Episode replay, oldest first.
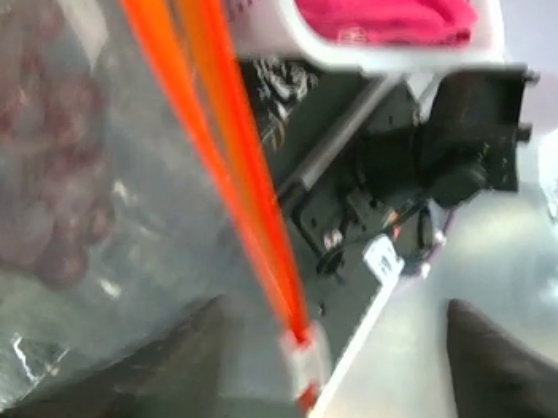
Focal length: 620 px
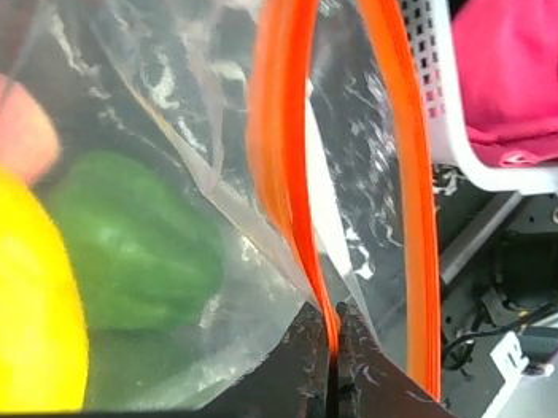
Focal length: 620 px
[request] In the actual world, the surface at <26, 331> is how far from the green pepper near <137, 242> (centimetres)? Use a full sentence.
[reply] The distance separating the surface at <26, 331> and the green pepper near <137, 242> is roughly 6.2 centimetres.
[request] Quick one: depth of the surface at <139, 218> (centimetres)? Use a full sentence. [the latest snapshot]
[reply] Measured from the camera, the surface at <139, 218> is 27.6 centimetres away.
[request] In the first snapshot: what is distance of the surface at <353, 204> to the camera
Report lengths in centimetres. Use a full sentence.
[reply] The camera sees the surface at <353, 204> at a depth of 48.7 centimetres.
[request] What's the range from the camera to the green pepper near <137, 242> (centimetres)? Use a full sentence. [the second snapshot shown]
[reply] Seen from the camera, the green pepper near <137, 242> lies at a depth of 27.4 centimetres.
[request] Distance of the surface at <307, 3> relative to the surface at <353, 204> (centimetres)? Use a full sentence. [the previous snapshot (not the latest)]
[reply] Measured in 3D, the distance from the surface at <353, 204> to the surface at <307, 3> is 15.4 centimetres.
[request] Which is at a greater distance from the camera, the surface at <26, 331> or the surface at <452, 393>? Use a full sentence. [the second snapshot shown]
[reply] Of the surface at <26, 331> and the surface at <452, 393>, the one with the larger depth is the surface at <452, 393>.
